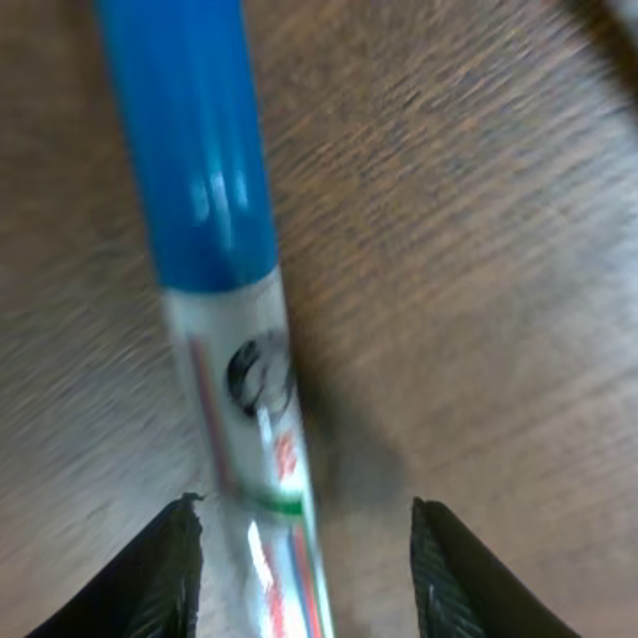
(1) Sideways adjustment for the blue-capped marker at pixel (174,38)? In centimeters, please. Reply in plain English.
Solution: 1.3 cm left, more or less.
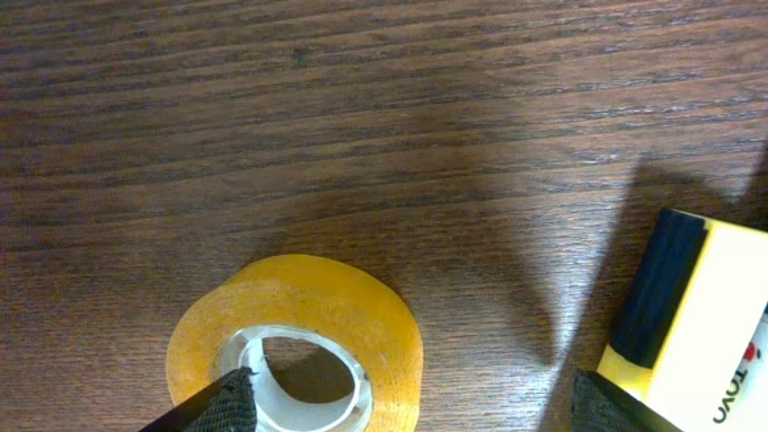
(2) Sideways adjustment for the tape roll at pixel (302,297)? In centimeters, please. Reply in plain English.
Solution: 2.3 cm left, more or less.
